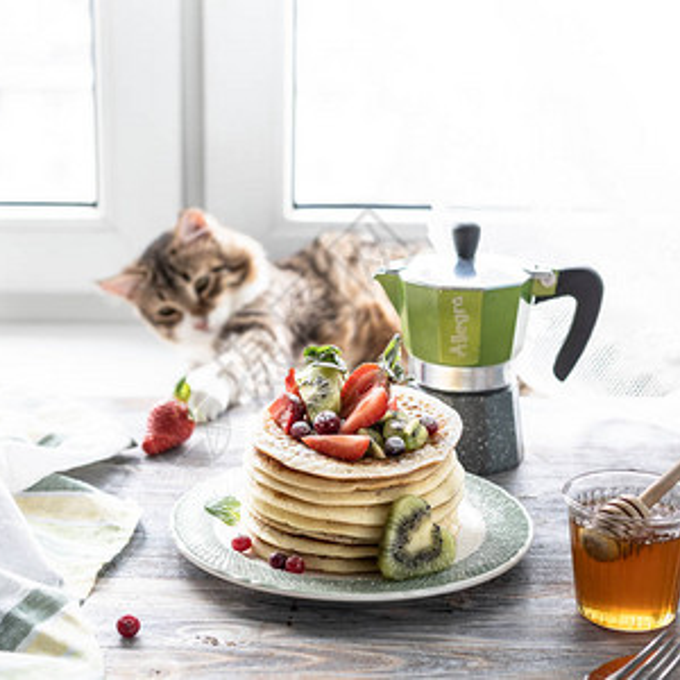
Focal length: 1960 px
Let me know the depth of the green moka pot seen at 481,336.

128 cm

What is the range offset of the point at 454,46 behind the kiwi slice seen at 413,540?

33 cm

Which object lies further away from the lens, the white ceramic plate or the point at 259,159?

The point at 259,159

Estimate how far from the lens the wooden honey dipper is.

112 cm

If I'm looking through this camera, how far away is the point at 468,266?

129 cm

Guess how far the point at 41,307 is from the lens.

181 cm

